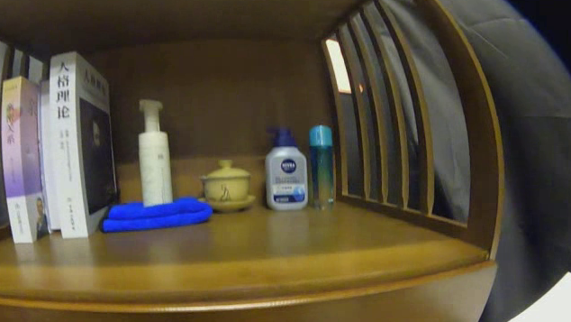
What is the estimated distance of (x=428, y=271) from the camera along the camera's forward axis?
0.633ft

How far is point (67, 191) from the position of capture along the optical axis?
26.1cm

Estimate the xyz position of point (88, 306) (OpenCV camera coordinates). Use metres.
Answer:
(-0.110, 0.093, 0.121)

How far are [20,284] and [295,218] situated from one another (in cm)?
31.9

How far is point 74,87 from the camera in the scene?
0.902ft

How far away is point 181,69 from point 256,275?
46.8 centimetres

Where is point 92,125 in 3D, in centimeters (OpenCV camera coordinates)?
(-24.4, -6.8, 33.1)

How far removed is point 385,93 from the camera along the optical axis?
0.423 metres

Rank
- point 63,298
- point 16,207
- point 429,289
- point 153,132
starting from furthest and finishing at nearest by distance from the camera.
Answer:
point 153,132
point 16,207
point 429,289
point 63,298

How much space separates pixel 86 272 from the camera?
0.157 metres

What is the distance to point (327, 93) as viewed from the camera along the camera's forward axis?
0.574m

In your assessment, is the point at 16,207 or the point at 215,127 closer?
the point at 16,207

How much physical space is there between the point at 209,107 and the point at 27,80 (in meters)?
0.310

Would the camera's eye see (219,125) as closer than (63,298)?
No

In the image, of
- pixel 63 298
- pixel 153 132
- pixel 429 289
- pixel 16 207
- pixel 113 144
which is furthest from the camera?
pixel 113 144

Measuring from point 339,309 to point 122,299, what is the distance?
5.22 inches

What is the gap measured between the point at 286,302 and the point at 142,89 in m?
0.485

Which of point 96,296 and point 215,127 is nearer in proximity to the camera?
point 96,296

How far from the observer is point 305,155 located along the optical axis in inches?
21.10

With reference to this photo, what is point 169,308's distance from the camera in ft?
0.435

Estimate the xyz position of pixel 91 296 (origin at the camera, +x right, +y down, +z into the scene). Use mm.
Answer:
(-110, 87, 126)

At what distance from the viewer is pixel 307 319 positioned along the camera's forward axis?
0.152 m

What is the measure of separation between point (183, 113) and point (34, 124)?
0.264 meters
